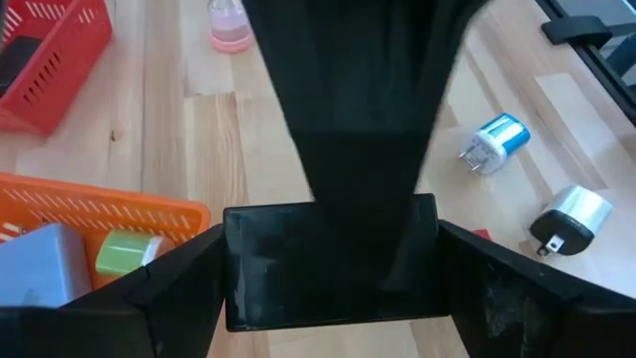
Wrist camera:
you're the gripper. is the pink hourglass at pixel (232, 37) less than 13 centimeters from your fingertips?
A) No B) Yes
A)
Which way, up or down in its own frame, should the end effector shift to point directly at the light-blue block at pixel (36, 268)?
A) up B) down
B)
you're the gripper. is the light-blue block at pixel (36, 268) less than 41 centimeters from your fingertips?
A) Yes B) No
A)
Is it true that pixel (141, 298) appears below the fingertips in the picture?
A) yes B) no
A)
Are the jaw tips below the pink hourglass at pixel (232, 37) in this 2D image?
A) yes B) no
A)
